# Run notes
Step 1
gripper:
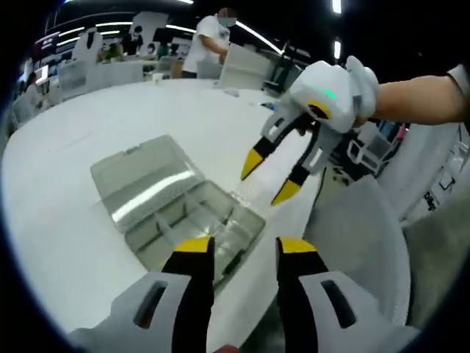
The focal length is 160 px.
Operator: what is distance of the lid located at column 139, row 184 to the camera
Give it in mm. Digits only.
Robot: 197
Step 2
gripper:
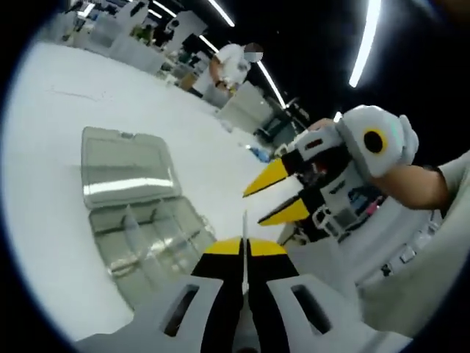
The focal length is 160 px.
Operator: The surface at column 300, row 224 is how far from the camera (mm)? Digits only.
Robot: 2690
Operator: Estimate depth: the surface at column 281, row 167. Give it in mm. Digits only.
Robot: 148
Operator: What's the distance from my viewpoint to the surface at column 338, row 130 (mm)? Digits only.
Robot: 148
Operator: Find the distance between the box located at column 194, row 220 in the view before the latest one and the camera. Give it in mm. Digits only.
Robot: 235
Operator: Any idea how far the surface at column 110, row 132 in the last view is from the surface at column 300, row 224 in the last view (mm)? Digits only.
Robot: 3032
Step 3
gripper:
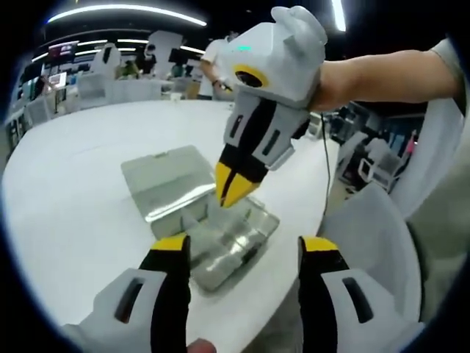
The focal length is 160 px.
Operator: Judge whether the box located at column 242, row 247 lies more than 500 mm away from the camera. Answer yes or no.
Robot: No.
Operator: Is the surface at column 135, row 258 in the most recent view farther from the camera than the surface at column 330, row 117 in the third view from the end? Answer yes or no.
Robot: Yes.
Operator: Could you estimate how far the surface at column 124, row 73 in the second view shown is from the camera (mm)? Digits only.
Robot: 508
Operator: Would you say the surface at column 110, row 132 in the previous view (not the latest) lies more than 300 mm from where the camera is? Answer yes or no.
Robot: No.
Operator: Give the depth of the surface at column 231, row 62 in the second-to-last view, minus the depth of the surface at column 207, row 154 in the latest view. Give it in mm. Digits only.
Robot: 793
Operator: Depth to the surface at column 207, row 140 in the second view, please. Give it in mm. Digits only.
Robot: 652
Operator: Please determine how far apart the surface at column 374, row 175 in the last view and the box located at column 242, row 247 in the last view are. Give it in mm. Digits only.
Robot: 2518
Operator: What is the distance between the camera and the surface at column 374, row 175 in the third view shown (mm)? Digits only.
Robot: 1743
